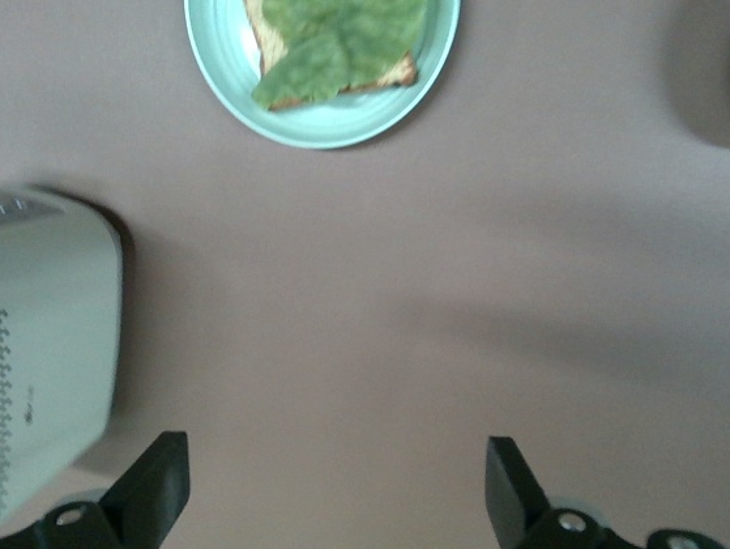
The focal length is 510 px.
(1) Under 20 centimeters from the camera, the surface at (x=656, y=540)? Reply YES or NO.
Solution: YES
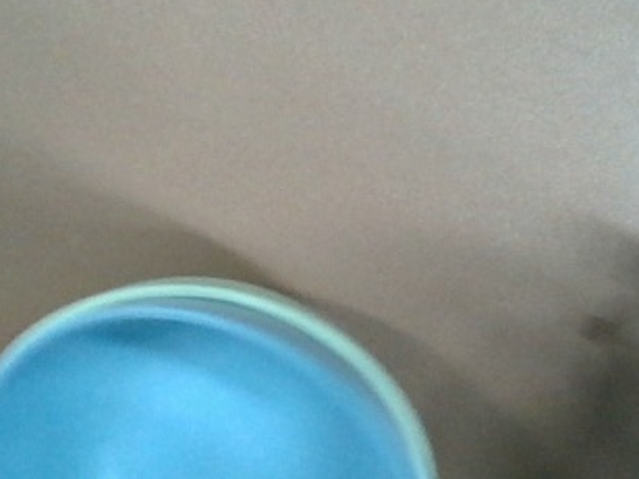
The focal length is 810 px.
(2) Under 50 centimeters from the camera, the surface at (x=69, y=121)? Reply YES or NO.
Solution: YES
